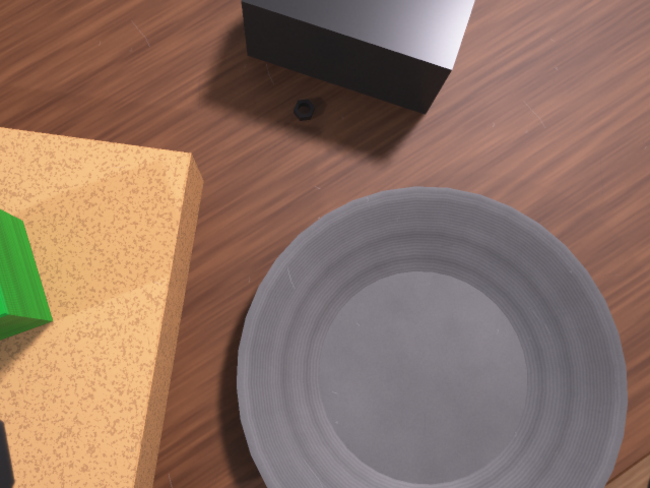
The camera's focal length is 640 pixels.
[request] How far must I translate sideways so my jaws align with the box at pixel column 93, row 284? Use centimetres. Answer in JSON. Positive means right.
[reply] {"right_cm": -8.9}
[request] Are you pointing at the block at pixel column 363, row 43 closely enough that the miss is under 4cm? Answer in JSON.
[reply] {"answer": false}
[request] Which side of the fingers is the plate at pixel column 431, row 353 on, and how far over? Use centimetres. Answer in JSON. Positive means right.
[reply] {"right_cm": 6.4}
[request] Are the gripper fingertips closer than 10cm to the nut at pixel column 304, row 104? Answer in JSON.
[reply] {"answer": false}
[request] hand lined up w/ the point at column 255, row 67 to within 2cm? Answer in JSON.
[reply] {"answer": false}
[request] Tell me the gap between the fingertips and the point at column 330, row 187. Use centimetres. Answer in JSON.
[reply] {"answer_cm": 23.2}
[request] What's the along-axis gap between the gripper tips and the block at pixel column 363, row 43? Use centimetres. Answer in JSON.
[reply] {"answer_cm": 21.5}
